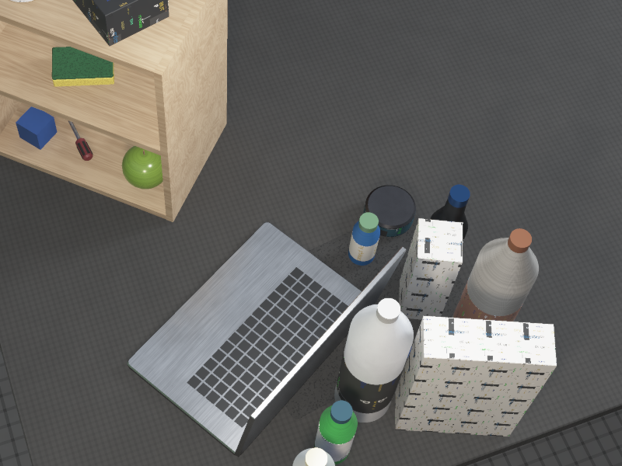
distance from camera to the block at (36,127) (metres):
1.85
point-to-point distance the bottle at (365,239)–the can at (391,209) (metres):
0.11
camera depth of the bottle at (365,239) (metres):
1.76
straight-line distance the block at (36,127) to the screwdriver at (82,145) (metres):
0.08
true distance the spot at pixel (228,332) to the spot at pixel (452,125) (metres):
0.57
Euclidean the spot at pixel (565,15)–the spot at pixel (18,111) (metres):
1.03
the spot at pixel (256,247) range from camera (metres):
1.82
